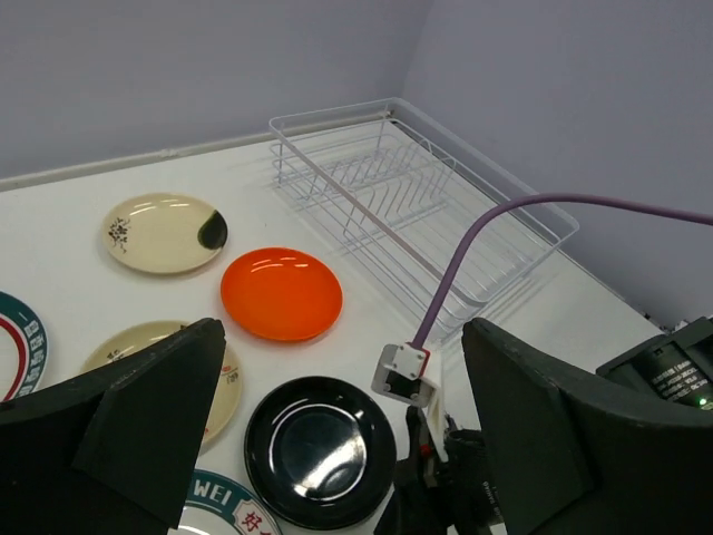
Question: Which way along the image's horizontal axis does the orange-red plate at <279, 292> need to go to meet the gold patterned plate at <145, 334>? Reply with left or right. Answer in JSON.
Answer: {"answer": "left"}

Question: I need the glossy black plate at <320, 446> at the gold patterned plate at <145, 334>. Do I move it left or right in the picture? Answer in JSON.
Answer: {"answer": "left"}

Question: Picture the gripper moving 2.4 centimetres forward the way it points: would its fingertips end up short of the glossy black plate at <320, 446>? Answer in JSON.
Answer: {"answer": true}

Question: Hey, in this wrist-cam shot, is the glossy black plate at <320, 446> down or up from the orange-red plate at <279, 292>? Answer in JSON.
Answer: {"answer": "down"}

